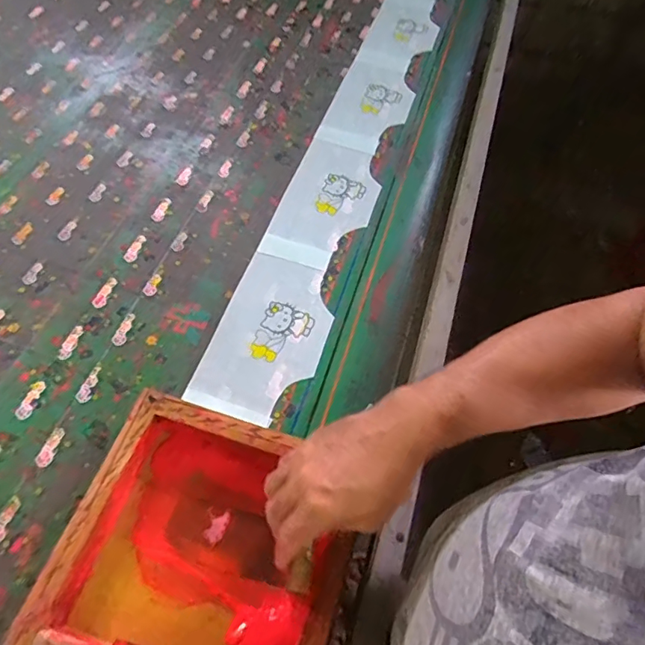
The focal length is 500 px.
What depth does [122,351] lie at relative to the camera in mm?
622

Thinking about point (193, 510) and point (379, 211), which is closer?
point (193, 510)

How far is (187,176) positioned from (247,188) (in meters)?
0.096

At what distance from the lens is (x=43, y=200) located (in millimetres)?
728

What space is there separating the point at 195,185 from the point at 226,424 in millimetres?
393

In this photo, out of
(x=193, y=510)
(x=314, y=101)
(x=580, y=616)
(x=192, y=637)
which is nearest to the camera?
(x=580, y=616)

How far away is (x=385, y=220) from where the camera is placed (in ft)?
2.459

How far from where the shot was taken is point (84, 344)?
0.622 m

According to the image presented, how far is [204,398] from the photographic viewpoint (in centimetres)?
59.5

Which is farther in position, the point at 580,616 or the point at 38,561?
the point at 38,561

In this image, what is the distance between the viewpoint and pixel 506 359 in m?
0.428

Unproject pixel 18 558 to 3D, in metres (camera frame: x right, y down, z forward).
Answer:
(-0.294, 0.226, 0.512)

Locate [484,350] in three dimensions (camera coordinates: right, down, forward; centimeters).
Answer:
(14.3, 2.3, 44.3)

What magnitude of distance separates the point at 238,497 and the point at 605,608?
354mm

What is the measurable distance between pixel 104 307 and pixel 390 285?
1.241ft

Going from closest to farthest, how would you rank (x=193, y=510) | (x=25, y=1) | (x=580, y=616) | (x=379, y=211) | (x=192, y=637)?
(x=580, y=616) → (x=192, y=637) → (x=193, y=510) → (x=379, y=211) → (x=25, y=1)

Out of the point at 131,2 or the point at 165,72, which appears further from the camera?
the point at 131,2

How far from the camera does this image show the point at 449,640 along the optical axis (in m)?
0.359

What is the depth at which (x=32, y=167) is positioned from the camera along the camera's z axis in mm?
758

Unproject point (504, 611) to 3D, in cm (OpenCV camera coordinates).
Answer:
(11.5, 18.1, 33.5)

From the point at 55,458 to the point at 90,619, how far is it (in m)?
0.160

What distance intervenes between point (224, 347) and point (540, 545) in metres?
0.404

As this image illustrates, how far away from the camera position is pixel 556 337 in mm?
420
